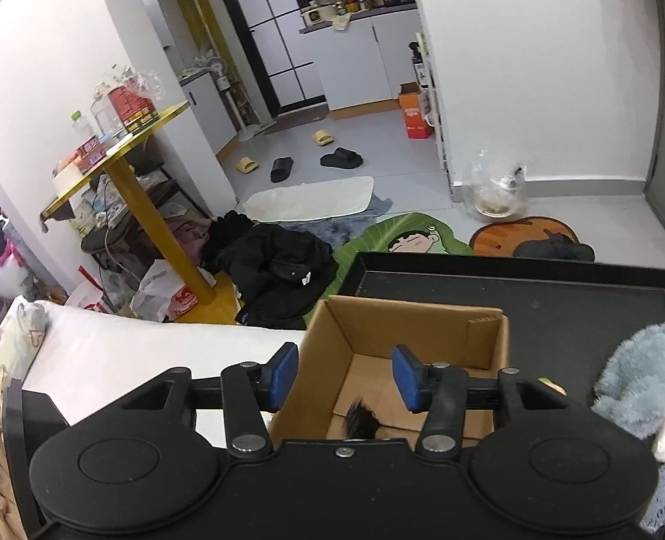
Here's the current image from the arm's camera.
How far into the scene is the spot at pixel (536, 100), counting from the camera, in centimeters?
81.8 centimeters
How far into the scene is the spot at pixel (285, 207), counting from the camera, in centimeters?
152.5 centimeters
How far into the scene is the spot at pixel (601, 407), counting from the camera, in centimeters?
18.2 centimeters
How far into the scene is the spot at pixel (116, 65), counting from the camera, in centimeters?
54.0 centimeters
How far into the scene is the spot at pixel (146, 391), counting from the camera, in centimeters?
7.4 centimeters
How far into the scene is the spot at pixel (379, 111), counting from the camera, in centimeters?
211.7 centimeters
